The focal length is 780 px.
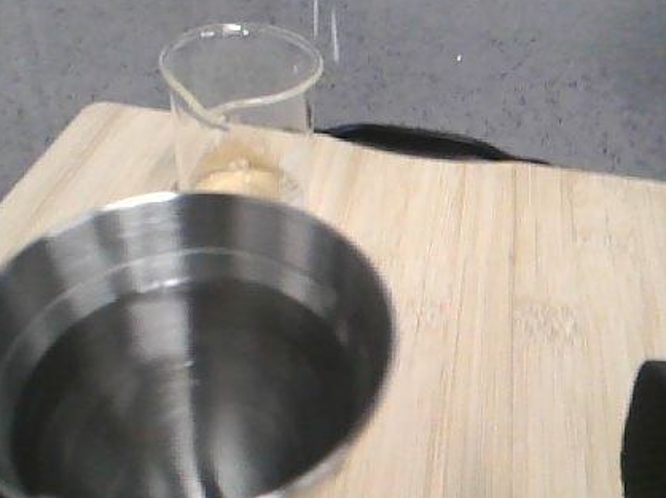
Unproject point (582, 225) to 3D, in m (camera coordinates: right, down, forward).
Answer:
(0.087, -0.008, 0.274)

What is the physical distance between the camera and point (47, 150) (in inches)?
12.67

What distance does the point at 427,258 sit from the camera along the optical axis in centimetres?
25.7

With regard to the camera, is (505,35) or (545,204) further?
(505,35)

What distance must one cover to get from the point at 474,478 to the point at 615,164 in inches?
7.36

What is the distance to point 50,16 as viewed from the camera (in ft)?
1.355

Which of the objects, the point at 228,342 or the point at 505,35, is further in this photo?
the point at 505,35

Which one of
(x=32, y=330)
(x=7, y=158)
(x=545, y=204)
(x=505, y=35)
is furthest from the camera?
(x=505, y=35)

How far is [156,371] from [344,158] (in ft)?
0.565

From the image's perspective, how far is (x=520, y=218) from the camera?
0.902ft

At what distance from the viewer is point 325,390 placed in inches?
5.28

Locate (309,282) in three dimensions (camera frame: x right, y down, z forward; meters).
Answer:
(-0.004, 0.006, 0.135)

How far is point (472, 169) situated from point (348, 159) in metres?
0.047

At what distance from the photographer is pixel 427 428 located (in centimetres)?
20.8

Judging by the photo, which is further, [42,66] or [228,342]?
[42,66]

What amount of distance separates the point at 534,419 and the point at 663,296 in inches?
2.79

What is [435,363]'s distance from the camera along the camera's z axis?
0.224 metres

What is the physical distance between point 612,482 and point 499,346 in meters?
0.047

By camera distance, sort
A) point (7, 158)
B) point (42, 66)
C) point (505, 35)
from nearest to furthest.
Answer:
point (7, 158) → point (42, 66) → point (505, 35)

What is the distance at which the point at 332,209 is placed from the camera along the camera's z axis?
27.4cm

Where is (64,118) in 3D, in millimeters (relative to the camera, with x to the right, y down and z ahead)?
(-116, -57, 340)

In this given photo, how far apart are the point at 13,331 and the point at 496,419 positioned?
0.136 metres

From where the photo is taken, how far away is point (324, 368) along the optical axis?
0.135 meters
